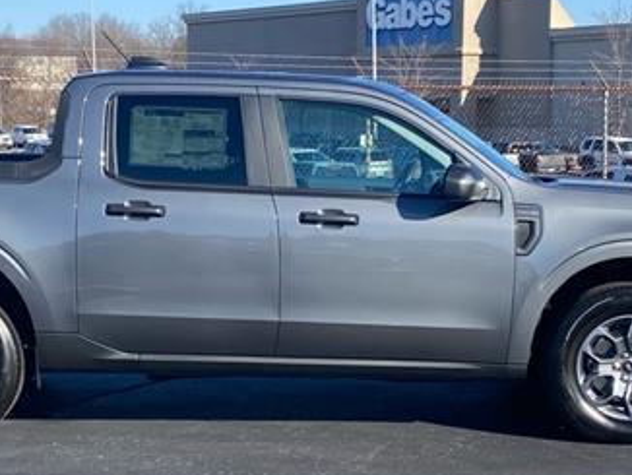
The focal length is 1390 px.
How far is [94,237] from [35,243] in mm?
298

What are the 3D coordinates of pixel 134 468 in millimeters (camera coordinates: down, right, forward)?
(1117, -878, 6641)

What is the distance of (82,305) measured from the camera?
7.02 m

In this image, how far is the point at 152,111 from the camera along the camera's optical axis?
23.6 feet

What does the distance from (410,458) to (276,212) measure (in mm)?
1402

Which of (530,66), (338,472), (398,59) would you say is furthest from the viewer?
(530,66)

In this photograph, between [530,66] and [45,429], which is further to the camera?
[530,66]

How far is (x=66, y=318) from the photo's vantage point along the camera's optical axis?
23.1 feet

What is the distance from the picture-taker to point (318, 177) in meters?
7.10

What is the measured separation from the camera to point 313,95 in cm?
718

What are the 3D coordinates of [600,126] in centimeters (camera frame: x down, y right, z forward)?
(-351, 905, 4484)

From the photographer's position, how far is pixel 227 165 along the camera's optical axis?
7111 millimetres

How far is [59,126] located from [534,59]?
48266 millimetres

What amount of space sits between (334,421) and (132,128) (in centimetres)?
194

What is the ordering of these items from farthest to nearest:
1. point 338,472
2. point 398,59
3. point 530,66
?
1. point 530,66
2. point 398,59
3. point 338,472

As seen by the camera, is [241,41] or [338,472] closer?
[338,472]

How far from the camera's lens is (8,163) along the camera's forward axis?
7.31 m

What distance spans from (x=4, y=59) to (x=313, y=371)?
13920 millimetres

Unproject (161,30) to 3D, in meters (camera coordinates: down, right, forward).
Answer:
(-9.95, -7.41, 66.96)

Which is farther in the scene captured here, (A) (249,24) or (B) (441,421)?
(A) (249,24)

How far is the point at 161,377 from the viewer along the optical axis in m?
7.59

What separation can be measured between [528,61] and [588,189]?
47071mm

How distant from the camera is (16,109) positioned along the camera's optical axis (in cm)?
2041
